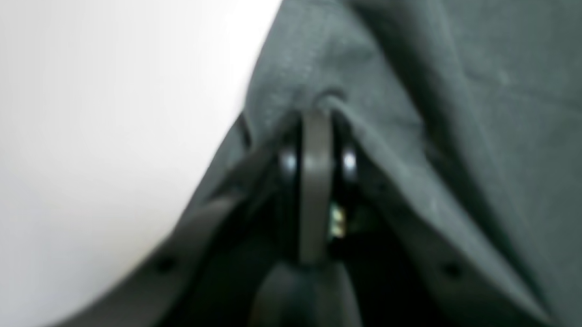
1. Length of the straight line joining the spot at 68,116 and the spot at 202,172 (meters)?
0.045
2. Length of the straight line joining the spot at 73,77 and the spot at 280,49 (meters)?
0.065
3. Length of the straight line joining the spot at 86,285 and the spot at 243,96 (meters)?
0.077
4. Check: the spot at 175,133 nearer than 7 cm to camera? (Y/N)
N.
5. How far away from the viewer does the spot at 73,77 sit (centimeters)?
11.2
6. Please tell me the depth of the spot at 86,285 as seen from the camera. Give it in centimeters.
11.5
